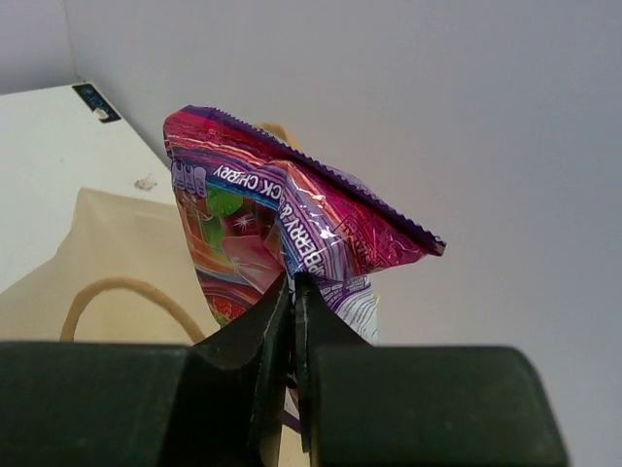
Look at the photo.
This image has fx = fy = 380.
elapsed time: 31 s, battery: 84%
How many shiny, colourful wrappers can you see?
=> Just one.
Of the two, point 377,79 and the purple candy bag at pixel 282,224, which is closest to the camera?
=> the purple candy bag at pixel 282,224
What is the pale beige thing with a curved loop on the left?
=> A bag with a handle.
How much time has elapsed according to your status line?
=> The elapsed time is 31 seconds.
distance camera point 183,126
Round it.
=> around 6 inches
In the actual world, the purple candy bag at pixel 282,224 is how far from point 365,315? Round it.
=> around 2 inches
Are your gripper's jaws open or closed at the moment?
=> They are closed.
